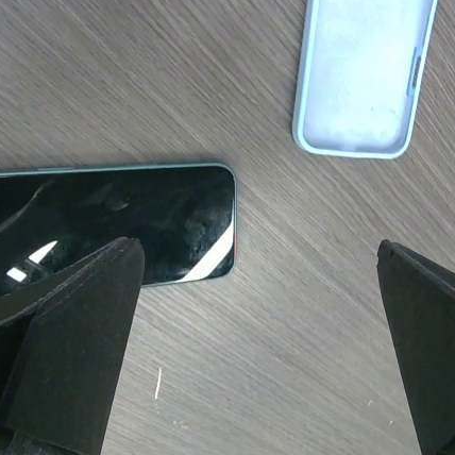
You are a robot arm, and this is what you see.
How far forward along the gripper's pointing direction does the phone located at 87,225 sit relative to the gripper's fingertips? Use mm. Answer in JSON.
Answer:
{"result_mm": 49}
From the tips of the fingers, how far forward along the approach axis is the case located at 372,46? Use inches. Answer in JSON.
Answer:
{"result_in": 5.6}
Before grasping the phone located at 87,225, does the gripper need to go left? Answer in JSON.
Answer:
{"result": true}
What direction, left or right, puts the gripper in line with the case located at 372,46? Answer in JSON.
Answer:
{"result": "right"}
